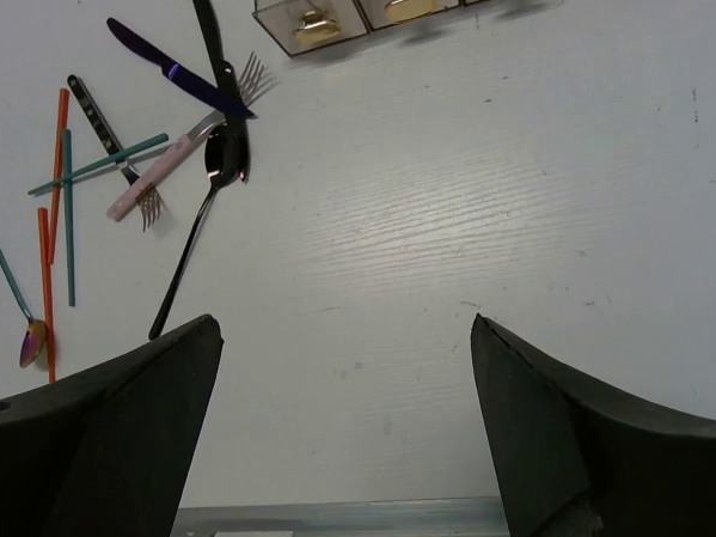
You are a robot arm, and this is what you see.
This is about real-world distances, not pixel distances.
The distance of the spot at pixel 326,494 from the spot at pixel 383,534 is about 0.054 metres.
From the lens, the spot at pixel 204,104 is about 0.450 metres away.
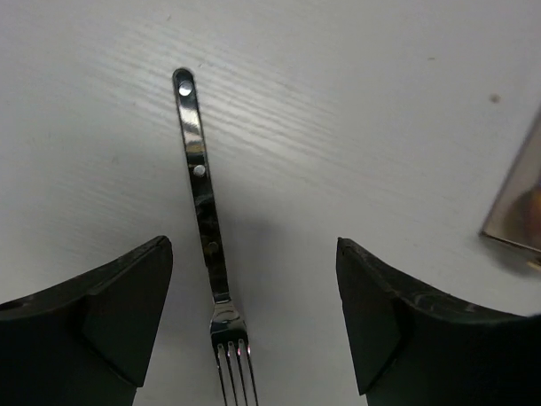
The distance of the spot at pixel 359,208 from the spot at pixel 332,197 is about 0.022 metres.
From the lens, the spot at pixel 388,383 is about 0.086 metres away.
